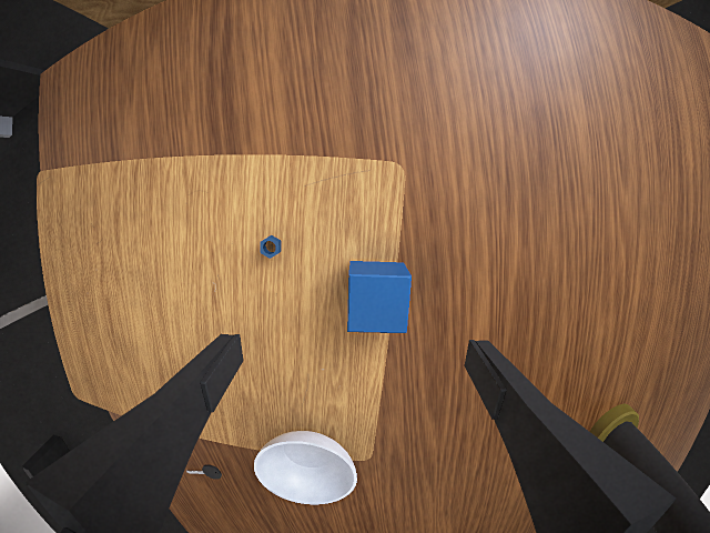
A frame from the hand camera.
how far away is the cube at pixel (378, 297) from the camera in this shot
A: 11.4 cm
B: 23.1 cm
B
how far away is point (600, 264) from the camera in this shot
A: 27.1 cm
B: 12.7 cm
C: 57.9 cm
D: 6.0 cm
A
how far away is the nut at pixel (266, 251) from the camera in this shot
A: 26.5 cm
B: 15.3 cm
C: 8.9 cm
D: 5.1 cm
A
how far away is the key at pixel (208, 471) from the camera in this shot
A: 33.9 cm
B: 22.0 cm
A
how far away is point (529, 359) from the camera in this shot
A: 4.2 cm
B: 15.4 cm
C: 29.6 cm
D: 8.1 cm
C
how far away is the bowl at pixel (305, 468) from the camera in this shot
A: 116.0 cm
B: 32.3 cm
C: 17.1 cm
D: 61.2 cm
B
